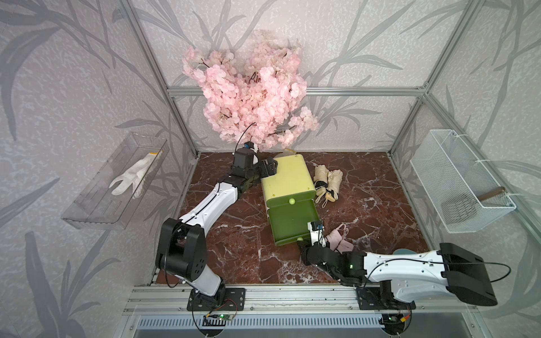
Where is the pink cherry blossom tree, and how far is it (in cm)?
(259, 100), 71.3 cm
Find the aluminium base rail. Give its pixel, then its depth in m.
(257, 300), 0.765 m
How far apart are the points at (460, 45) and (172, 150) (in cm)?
132.2
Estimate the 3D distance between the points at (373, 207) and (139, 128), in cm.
107.4
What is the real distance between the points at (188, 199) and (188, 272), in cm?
64.5
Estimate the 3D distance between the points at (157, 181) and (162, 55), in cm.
53.4
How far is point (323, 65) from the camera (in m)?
0.90
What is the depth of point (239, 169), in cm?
68.0
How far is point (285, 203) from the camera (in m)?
0.80
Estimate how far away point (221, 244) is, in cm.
88.5
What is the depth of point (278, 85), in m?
0.64
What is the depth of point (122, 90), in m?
0.74
